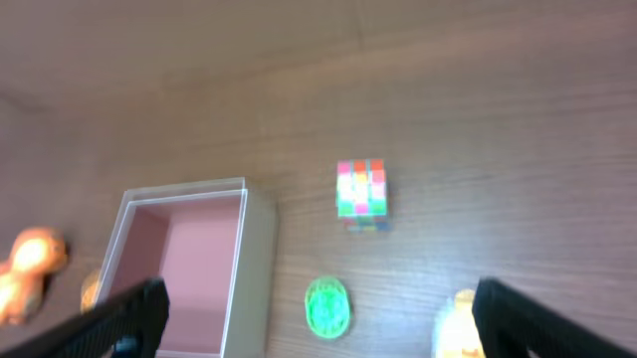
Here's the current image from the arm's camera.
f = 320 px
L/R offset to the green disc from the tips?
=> right: 1.0 cm
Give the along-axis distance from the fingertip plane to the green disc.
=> approx. 21.2 cm
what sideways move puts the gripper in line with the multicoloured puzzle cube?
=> right: 5.2 cm
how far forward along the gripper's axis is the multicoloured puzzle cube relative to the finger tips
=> approx. 26.6 cm
